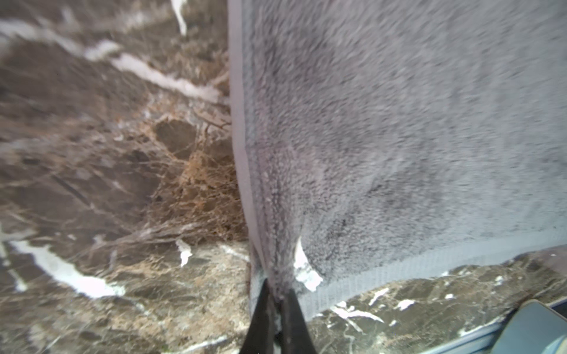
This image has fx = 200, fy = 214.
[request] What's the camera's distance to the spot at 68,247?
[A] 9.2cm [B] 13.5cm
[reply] [A]
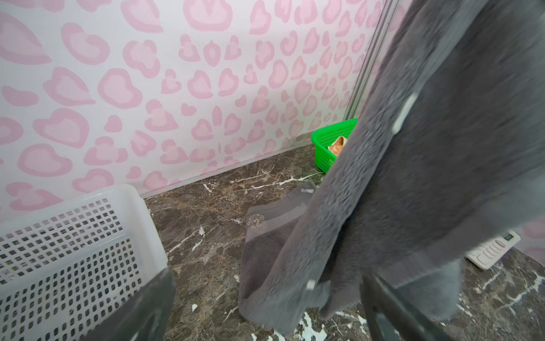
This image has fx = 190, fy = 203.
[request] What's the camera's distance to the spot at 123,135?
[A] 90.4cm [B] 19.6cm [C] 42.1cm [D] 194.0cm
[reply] [C]
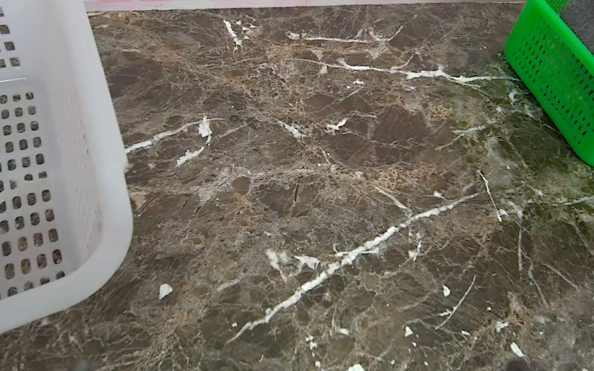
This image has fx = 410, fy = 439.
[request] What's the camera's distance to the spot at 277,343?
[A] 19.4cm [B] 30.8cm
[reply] [B]
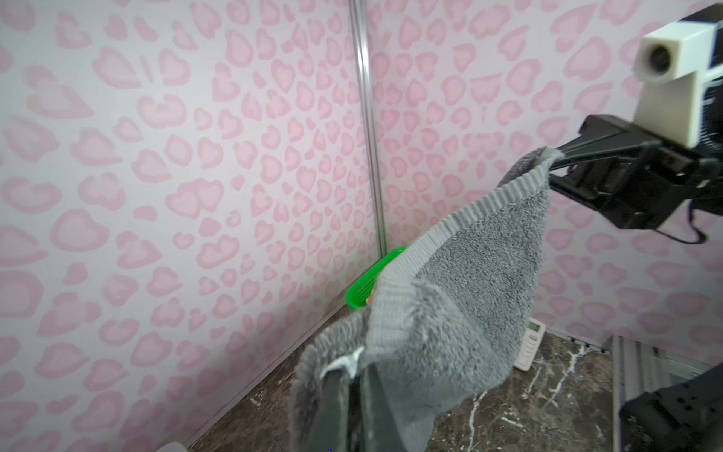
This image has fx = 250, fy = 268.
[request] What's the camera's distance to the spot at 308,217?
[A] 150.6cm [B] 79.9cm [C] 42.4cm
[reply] [B]
